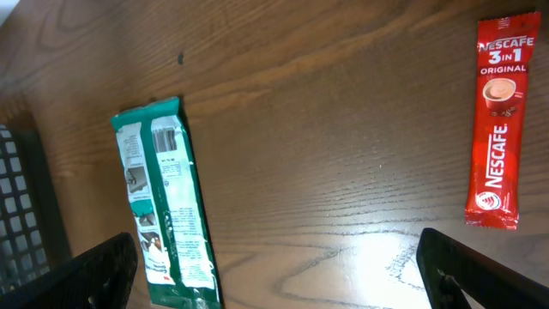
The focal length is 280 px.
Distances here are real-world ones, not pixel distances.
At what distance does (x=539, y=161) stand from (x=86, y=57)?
0.59m

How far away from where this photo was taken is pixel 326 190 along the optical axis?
0.940 ft

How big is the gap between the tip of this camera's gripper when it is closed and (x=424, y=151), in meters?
0.20

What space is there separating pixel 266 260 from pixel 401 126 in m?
0.21

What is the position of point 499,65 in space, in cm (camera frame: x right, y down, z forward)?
(16.3, -6.3, 19.7)

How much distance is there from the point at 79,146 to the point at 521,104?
2.012 ft

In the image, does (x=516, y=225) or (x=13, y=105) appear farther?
(x=13, y=105)

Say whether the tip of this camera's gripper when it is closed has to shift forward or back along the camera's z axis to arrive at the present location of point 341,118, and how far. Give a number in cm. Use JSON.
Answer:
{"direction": "forward", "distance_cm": 17.3}

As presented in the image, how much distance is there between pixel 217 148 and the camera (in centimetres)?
34.7

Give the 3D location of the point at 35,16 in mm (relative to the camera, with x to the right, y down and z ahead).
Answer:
(-440, -254, 513)

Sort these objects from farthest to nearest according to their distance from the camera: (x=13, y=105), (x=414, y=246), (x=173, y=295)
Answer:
(x=13, y=105), (x=173, y=295), (x=414, y=246)

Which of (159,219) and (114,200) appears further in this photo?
(114,200)

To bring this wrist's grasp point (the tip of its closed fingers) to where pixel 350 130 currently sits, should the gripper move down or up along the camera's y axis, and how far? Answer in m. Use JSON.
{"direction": "up", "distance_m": 0.057}

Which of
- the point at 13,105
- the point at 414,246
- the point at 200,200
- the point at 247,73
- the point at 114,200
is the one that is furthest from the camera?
the point at 13,105

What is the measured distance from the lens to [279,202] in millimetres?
315

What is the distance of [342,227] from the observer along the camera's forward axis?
0.930ft

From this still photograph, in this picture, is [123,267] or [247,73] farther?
[247,73]

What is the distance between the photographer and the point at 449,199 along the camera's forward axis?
0.23m

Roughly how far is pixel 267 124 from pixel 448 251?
24.3cm

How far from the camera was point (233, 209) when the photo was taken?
0.35 m

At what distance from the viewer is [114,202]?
1.560 ft

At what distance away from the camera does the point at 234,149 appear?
0.34 metres

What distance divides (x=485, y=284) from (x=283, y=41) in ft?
0.88

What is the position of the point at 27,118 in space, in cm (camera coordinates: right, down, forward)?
(-51.9, -7.5, 58.6)

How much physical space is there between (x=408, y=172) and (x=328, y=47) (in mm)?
137

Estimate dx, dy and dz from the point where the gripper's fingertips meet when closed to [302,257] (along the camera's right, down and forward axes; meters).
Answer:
(0.034, 0.081, 0.217)

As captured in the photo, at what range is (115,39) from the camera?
413 mm
